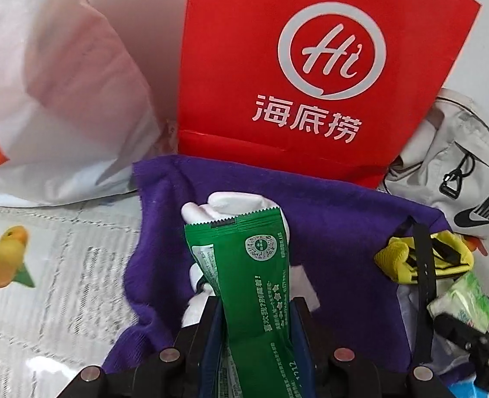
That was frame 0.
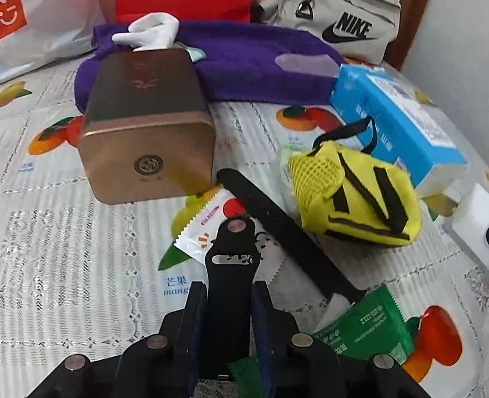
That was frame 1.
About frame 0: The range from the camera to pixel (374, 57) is 17.1 cm.
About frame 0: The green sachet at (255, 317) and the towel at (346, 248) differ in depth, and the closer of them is the green sachet.
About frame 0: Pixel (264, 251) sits 11.2 cm from the camera.
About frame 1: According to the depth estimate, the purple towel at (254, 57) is 35.9 cm from the camera.
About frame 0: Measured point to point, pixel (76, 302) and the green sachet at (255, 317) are 15.2 cm apart.
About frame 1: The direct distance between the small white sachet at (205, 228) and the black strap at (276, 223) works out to 4.6 cm.
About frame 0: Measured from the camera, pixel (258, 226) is 11.7 cm away.
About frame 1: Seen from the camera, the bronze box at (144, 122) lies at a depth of 13.4 cm.
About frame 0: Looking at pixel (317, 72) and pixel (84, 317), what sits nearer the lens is pixel (84, 317).
